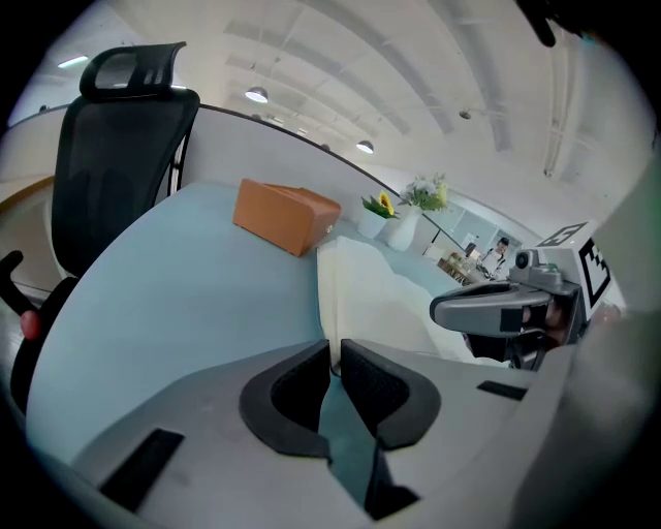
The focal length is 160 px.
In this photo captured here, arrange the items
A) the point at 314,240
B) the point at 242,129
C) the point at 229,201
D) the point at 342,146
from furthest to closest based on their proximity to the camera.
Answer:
1. the point at 342,146
2. the point at 242,129
3. the point at 229,201
4. the point at 314,240

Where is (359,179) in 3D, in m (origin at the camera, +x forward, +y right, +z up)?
(0.656, 0.122, 0.386)

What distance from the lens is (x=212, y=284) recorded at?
0.129 m

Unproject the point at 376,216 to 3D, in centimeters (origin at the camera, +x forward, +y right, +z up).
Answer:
(55.1, 15.9, 17.5)

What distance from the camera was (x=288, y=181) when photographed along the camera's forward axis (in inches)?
21.06

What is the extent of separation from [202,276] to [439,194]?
0.728m

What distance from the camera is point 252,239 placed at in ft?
0.753

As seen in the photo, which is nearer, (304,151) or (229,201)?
(229,201)

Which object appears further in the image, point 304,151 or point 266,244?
point 304,151

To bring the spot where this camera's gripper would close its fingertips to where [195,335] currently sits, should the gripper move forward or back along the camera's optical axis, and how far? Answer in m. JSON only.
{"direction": "back", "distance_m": 0.024}

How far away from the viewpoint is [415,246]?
46.92 inches

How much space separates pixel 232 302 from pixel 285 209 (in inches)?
5.98

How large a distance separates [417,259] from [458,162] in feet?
13.353

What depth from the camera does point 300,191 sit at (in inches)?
16.06

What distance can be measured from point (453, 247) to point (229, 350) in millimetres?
2390

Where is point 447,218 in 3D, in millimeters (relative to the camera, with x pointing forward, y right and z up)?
(3374, 2916, 1154)

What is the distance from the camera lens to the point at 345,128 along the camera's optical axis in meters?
4.334

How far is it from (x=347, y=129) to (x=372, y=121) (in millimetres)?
995

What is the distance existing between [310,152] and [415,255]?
68.4 centimetres

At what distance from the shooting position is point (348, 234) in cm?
51.2

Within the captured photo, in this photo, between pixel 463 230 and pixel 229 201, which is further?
pixel 463 230

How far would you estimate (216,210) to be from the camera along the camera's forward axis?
10.12 inches

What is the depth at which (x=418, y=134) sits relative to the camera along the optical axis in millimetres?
3438

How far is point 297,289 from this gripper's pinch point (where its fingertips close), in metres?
0.088

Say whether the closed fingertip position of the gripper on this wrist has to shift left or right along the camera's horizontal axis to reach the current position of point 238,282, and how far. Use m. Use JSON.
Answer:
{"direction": "left", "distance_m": 0.107}

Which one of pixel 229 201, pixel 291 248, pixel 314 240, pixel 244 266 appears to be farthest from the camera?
pixel 229 201

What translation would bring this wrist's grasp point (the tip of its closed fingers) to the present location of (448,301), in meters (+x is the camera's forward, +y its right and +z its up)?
(0.004, 0.091, 0.021)
